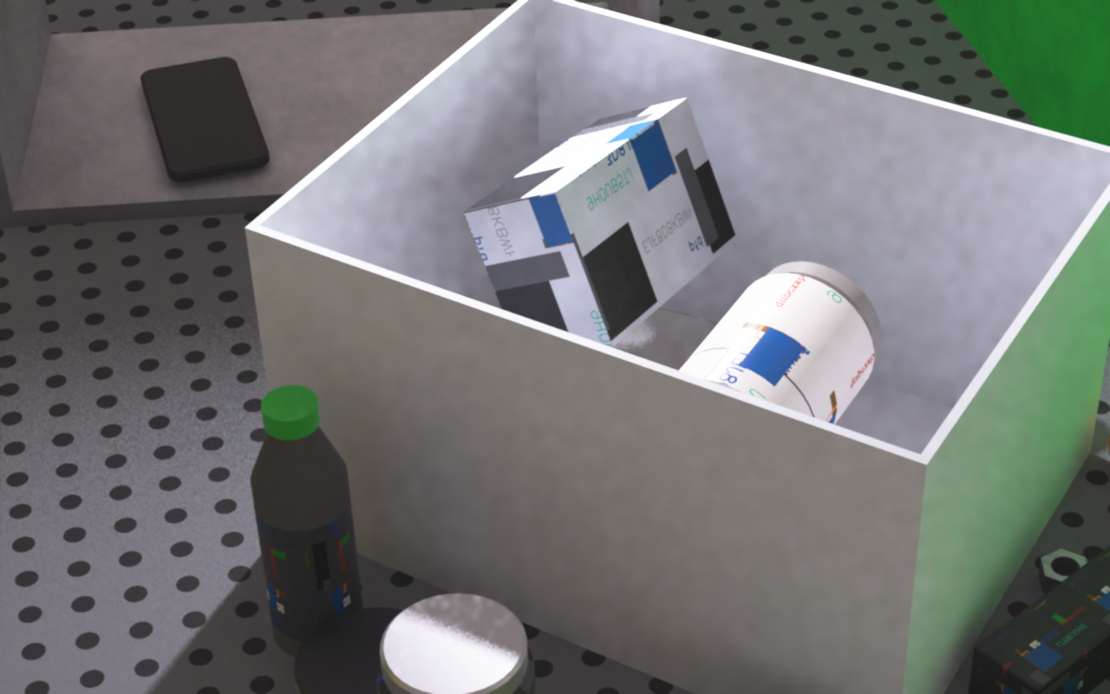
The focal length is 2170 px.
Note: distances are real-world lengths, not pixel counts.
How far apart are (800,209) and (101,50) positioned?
66.1 cm

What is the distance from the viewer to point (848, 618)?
1105 millimetres

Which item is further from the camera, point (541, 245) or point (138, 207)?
point (138, 207)

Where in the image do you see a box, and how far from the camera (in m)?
(605, 225), 1.231 m

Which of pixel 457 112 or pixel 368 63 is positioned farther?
pixel 368 63

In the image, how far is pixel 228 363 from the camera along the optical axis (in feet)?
4.74

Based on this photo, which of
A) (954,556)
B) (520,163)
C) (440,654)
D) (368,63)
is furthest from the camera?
(368,63)

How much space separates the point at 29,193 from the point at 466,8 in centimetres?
42.0

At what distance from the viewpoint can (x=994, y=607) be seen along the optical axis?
1.25m

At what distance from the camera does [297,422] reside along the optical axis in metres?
1.14

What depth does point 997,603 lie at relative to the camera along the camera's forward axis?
1.25 meters

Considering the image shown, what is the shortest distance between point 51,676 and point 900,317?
0.56 meters

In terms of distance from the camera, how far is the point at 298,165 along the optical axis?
1.60m

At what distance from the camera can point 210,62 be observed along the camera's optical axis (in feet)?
5.60

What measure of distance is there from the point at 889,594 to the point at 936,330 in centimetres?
31.7

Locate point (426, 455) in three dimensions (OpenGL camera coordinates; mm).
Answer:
(-72, -60, -1212)

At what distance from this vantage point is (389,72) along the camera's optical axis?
1706 millimetres

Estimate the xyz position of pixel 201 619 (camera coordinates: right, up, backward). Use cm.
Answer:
(-20.5, -15.8, -125.9)
